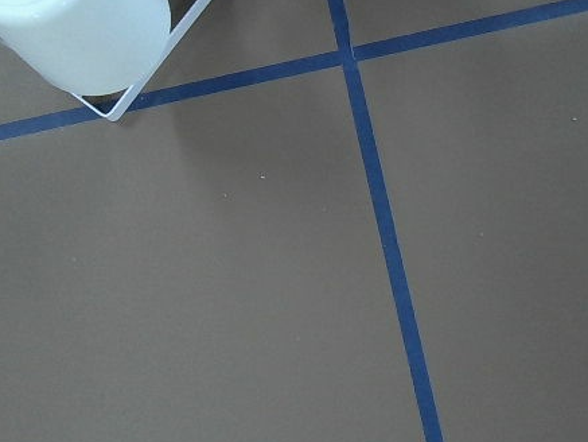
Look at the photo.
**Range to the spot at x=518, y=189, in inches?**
14.9 inches

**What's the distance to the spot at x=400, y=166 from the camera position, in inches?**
15.0 inches

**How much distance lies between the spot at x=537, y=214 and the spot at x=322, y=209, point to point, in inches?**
5.1 inches

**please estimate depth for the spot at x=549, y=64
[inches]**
14.9 inches

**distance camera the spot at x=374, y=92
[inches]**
15.1 inches

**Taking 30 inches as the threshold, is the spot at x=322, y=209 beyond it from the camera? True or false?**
false

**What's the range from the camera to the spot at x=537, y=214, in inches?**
14.8 inches

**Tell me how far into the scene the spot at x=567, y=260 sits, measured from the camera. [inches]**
14.7 inches

